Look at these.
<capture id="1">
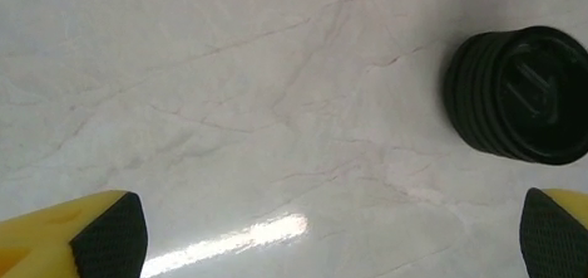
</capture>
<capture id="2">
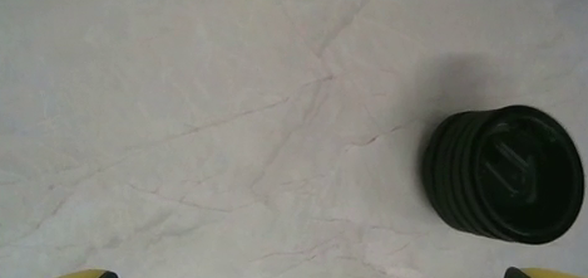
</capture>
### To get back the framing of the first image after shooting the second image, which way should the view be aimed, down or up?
down

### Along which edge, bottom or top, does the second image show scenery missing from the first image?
top

